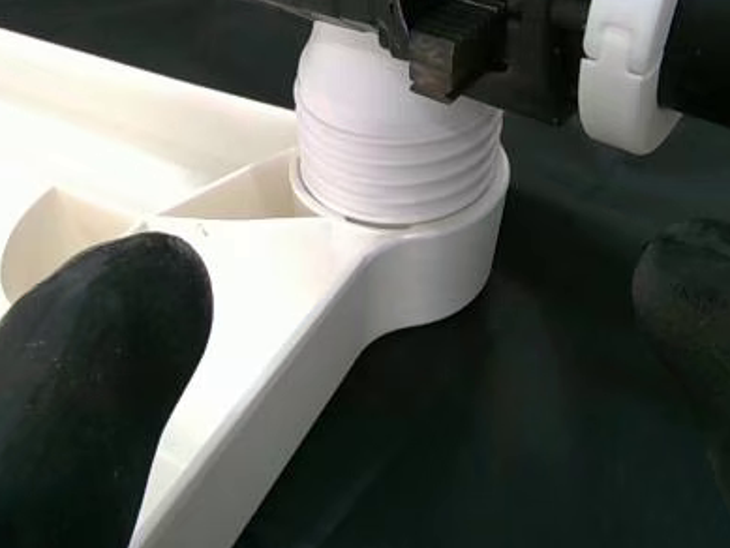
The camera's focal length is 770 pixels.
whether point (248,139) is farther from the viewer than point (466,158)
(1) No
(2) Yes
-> (2) Yes
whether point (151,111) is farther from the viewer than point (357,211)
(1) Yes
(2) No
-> (1) Yes
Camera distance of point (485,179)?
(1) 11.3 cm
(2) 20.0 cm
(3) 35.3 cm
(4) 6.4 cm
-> (2) 20.0 cm
